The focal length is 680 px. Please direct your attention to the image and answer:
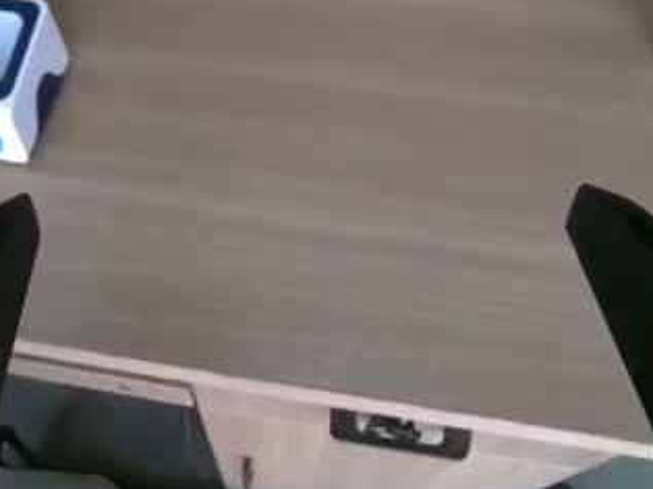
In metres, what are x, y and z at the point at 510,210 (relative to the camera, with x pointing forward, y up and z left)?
(0.507, 0.024, -0.130)

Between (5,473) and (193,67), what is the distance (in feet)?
2.547

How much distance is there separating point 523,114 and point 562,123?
0.030m

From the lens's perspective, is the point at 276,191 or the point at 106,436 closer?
the point at 276,191

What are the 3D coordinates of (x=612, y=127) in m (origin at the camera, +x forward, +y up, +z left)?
(0.551, 0.090, -0.217)

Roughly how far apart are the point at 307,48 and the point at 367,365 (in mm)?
274

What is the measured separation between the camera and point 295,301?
1.490 ft

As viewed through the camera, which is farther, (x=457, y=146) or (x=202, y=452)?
(x=202, y=452)

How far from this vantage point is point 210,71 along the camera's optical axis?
547 millimetres

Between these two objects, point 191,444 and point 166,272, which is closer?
point 166,272

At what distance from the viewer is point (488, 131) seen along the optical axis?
0.539 m

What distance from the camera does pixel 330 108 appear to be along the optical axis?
0.536 metres

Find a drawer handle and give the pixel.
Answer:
[382,427]

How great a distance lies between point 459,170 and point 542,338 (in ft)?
0.443

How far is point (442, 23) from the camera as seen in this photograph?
0.591 m

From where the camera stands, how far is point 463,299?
470 millimetres

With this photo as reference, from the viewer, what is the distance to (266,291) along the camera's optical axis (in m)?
0.455

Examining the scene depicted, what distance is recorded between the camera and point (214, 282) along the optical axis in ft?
1.490
